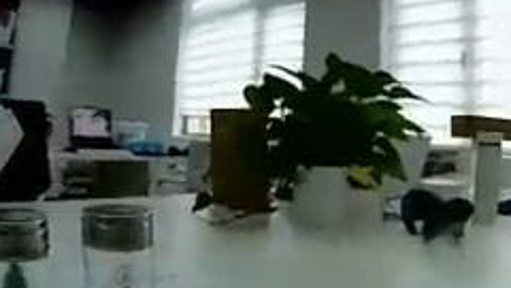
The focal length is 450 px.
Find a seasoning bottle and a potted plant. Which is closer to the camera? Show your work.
Seasoning bottle: pixel (9, 233), depth ~ 23.4 cm
Potted plant: pixel (335, 126), depth ~ 93.1 cm
Compare the depths: 23.4 < 93.1
Closer: seasoning bottle
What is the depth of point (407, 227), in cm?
88.9
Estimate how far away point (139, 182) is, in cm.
296.2
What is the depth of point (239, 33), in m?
3.743
